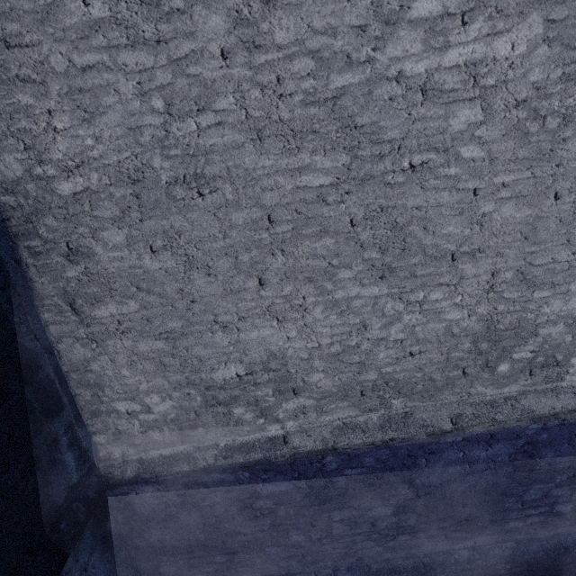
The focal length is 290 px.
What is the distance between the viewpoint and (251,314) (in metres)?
2.51

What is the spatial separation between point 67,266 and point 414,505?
402 centimetres

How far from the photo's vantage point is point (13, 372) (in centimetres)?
218

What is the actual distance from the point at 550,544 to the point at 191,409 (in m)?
4.37

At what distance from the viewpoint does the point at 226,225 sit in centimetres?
228

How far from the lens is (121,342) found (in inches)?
101

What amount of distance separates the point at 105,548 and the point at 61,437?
3.99ft

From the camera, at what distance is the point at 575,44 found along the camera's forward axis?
78.0 inches

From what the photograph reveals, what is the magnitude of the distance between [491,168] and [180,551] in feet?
15.6

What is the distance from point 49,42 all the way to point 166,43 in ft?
2.53

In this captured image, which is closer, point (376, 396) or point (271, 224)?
point (271, 224)

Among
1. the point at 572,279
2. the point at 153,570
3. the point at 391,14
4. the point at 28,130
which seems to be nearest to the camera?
the point at 391,14

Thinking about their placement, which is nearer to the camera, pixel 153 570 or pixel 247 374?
pixel 247 374

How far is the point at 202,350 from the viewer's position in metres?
2.60

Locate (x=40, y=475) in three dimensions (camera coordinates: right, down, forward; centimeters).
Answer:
(-196, 149, 229)

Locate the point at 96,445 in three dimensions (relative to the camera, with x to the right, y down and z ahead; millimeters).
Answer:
(-1918, 1575, 2889)

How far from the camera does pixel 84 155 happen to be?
2111 mm

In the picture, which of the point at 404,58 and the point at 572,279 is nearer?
the point at 404,58

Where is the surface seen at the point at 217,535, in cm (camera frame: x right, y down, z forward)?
(-75, 264, 308)

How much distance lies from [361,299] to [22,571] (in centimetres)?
318

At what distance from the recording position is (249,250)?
2.35 m

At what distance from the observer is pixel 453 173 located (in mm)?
2207

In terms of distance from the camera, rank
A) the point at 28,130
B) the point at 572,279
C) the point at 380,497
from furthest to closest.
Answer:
the point at 380,497 → the point at 572,279 → the point at 28,130
